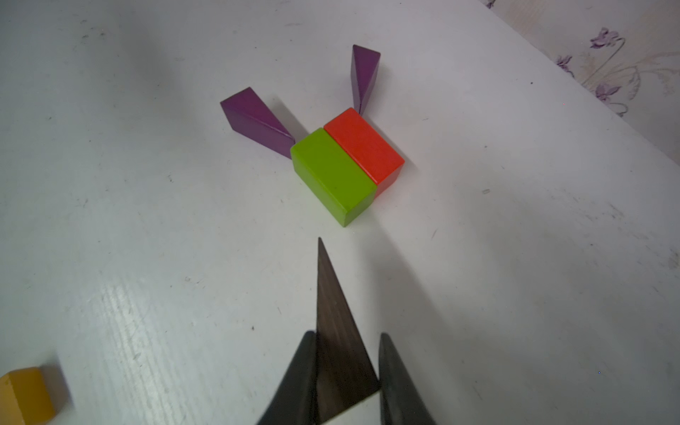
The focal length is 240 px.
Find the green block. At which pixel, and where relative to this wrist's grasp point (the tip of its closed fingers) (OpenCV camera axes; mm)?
(331, 173), offset (-8, -75, 67)

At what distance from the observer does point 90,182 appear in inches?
6.98

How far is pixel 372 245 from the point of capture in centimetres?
17.7

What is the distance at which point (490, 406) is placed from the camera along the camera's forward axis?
0.147 meters

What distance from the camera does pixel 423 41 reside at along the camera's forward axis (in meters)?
0.264

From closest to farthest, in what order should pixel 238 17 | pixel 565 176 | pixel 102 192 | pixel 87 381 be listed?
pixel 87 381, pixel 102 192, pixel 565 176, pixel 238 17

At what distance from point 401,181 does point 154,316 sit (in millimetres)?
194

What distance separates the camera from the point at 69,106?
199mm

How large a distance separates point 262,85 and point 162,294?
0.180 metres

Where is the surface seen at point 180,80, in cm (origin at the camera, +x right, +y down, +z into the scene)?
(-14.9, -11.1, 21.8)

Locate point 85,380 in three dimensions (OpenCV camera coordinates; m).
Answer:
(-0.147, 0.090, 0.136)

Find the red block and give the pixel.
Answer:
(362, 143)

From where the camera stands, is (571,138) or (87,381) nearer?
(87,381)

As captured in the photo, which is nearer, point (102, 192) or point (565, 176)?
point (102, 192)

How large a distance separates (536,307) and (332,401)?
6.68 inches

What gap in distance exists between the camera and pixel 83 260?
158 millimetres

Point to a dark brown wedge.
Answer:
[327, 287]

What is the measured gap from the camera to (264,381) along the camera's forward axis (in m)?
0.142

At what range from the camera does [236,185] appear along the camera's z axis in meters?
0.185

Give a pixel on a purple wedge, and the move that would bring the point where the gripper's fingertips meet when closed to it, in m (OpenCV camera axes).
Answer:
(257, 117), offset (-0.063, -0.114, 0.079)

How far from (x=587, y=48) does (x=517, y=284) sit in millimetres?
292
